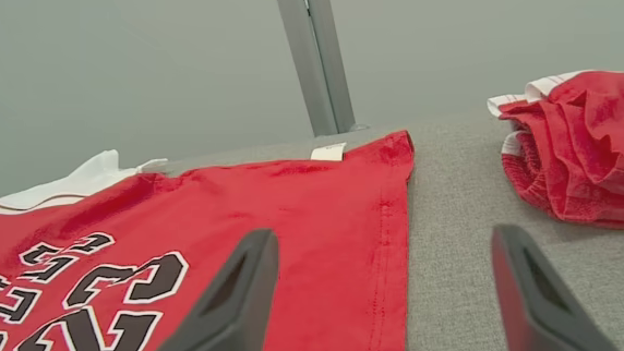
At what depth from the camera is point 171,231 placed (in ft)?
1.274

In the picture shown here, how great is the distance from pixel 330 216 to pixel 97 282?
0.153 metres

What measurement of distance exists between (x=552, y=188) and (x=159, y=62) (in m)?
0.656

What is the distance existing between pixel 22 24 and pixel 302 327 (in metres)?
0.737

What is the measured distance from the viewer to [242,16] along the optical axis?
76.9 cm

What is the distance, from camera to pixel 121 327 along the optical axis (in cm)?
30.7

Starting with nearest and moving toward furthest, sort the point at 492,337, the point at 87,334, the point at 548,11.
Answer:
the point at 492,337
the point at 87,334
the point at 548,11

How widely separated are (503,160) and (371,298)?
0.144m

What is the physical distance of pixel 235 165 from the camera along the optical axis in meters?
0.455

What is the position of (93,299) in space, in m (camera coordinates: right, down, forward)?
(-0.129, 0.074, 0.329)

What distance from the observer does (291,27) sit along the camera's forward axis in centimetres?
76.9

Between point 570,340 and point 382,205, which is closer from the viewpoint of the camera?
point 570,340

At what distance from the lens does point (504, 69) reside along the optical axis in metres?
0.769

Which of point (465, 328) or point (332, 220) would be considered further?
point (332, 220)

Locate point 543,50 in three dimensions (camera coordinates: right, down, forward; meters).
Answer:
(0.334, -0.180, 0.749)

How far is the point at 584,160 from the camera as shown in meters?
0.280

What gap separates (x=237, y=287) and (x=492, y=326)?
0.193 meters

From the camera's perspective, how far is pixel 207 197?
0.422 metres

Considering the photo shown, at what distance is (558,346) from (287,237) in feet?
0.881

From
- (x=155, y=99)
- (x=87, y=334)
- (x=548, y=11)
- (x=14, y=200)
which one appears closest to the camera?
(x=87, y=334)

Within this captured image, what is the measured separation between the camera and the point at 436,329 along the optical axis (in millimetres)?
254

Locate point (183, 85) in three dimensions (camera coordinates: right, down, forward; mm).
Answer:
(-187, -133, 827)

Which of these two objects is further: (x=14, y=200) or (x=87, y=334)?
(x=14, y=200)
